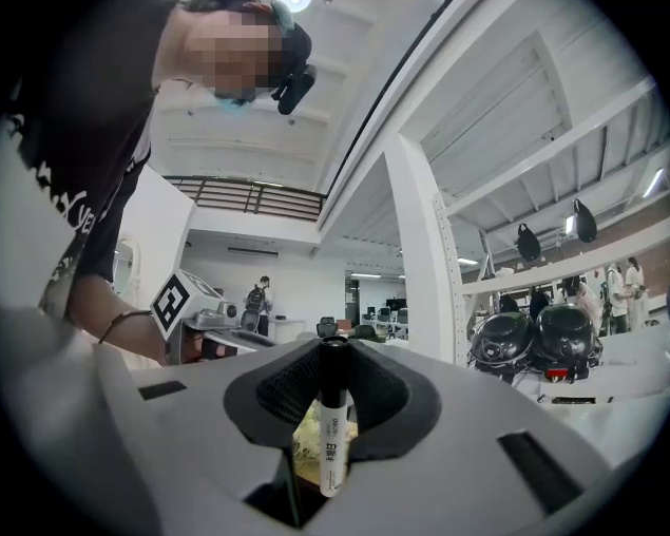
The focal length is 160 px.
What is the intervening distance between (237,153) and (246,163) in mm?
489

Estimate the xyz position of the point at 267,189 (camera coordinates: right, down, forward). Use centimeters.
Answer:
(-151.4, -176.2, 321.8)

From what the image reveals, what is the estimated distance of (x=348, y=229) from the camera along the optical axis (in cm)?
302.7

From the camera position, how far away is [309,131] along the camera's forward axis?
3.919 metres

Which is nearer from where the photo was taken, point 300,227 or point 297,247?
point 300,227

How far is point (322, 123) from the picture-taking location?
3.693 metres

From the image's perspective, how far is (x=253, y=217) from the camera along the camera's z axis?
2.933m

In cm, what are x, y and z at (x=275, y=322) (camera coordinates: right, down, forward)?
(-139.0, 128.1, 353.6)

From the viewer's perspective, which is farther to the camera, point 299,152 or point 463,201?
point 299,152

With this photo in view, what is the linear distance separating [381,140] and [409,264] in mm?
1191

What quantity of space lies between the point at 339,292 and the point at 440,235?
12.761ft

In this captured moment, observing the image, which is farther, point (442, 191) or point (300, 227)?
point (300, 227)

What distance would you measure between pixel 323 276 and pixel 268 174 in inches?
185.20

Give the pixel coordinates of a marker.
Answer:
(332, 433)

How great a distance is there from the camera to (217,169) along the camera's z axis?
4.964 metres

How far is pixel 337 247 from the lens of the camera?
3.630 metres

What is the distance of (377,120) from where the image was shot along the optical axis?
1101 mm

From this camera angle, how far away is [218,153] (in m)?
4.320
